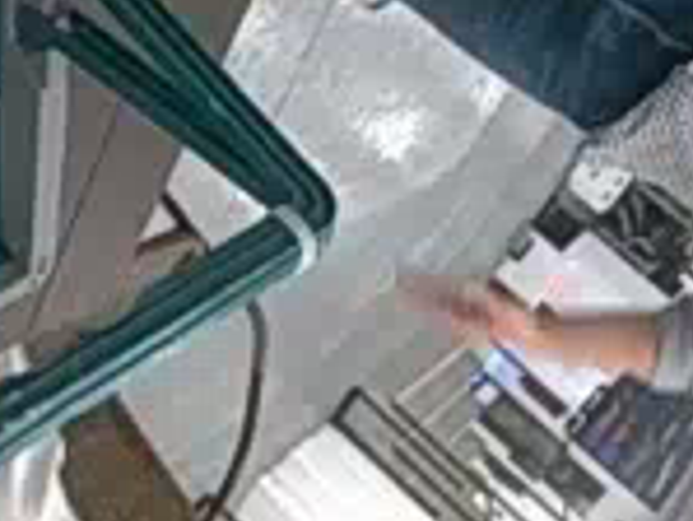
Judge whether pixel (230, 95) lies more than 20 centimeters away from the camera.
Yes.
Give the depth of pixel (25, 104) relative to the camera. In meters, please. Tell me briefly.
The distance between the lens and pixel (25, 104) is 0.341 meters.
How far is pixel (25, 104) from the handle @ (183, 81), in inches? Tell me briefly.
Pixel (25, 104) and the handle @ (183, 81) are 3.4 inches apart.
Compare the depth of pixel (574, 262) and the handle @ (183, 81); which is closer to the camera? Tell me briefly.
The nearer to the camera, of pixel (574, 262) and the handle @ (183, 81), is the handle @ (183, 81).
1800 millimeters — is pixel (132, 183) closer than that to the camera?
Yes.
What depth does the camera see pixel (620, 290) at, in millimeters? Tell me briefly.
The range from the camera to pixel (620, 290) is 6634 millimeters.
